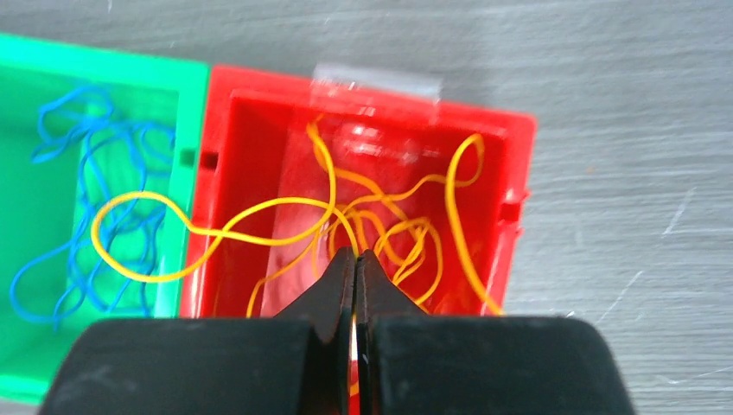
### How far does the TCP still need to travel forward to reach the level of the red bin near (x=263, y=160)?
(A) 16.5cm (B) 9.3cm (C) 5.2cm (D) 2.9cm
C

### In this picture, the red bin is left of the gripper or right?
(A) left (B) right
A

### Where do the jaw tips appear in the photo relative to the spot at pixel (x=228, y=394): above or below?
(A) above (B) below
A

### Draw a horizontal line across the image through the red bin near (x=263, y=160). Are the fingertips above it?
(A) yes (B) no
B

